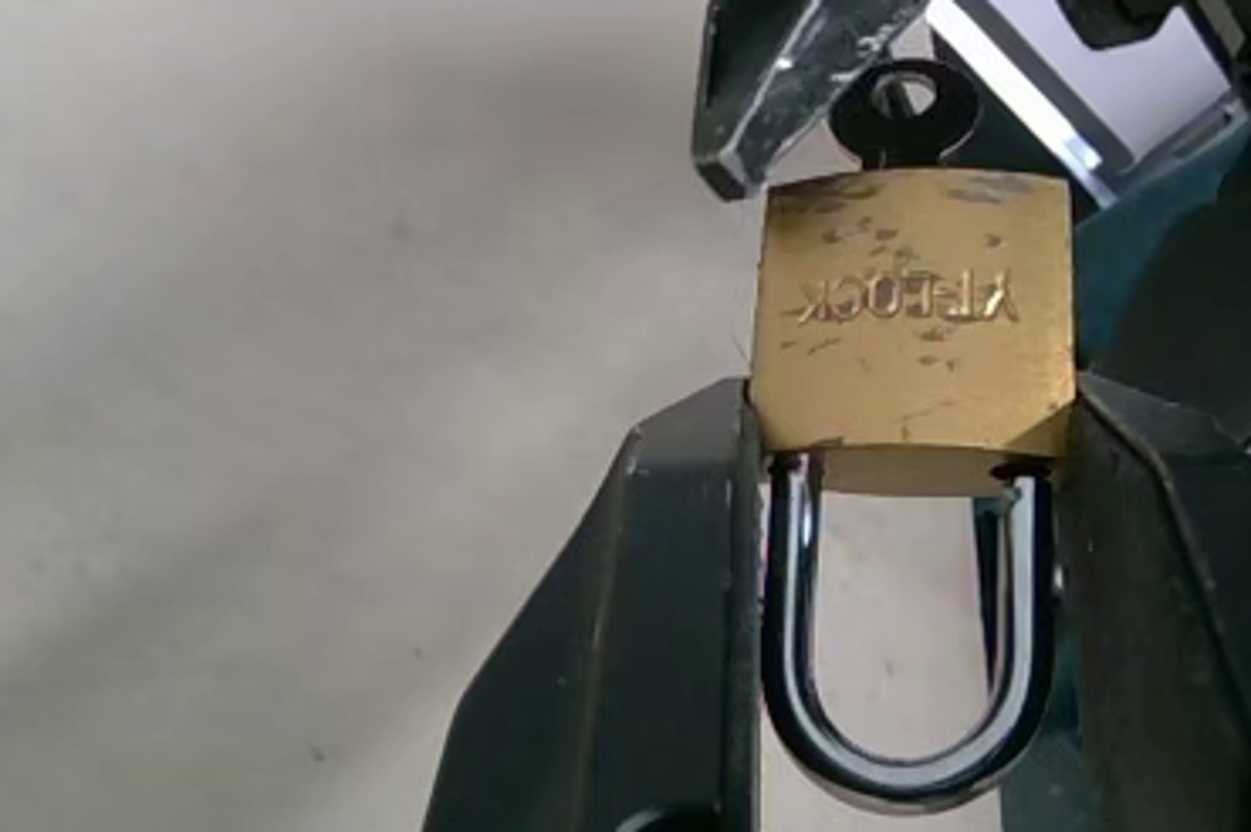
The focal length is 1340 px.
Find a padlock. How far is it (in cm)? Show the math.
Location: (914, 370)
Edge pixels: (912, 170), (912, 810)
Apparent size = 810 − 170 = 640 px
True size ≈ 4.6 cm
Distance = focal length × true size / apparent size = 1340 × 4.6 / 640 = 9.6 cm
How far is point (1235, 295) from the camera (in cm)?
13.4
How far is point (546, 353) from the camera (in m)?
0.22
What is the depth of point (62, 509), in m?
0.15
